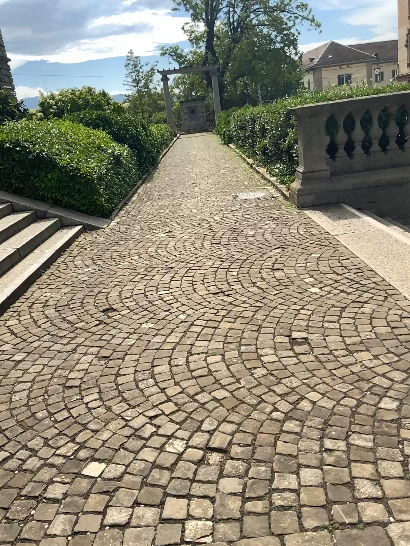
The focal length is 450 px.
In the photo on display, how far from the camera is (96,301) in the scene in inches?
164

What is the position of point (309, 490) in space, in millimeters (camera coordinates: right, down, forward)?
(416, 881, 1790)

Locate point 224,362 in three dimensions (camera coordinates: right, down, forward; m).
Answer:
(0.12, 0.59, 2.81)

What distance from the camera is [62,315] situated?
3.92 m

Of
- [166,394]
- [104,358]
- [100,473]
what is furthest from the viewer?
[104,358]

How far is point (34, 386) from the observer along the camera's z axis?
112 inches

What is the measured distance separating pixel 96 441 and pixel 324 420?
1.12 metres

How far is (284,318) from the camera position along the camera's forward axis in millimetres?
3332

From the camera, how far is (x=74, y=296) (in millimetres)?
4371

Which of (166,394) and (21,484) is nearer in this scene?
(21,484)

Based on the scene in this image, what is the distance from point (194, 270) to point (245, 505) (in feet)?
9.74

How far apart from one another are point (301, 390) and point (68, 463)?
1224 mm

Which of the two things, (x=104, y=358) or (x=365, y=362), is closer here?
(x=365, y=362)

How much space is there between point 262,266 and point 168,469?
2.70 meters

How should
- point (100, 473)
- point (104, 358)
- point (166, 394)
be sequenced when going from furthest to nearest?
point (104, 358) > point (166, 394) > point (100, 473)

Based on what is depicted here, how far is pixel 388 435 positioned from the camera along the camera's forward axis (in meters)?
2.03

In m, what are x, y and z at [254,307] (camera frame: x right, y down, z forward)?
(0.39, 0.31, 3.56)

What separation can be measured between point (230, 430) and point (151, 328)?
4.54 ft

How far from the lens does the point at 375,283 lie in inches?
146

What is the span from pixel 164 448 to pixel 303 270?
2497mm

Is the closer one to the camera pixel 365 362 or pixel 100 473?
pixel 100 473

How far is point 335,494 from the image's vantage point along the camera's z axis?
1.76 meters

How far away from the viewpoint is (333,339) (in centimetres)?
294
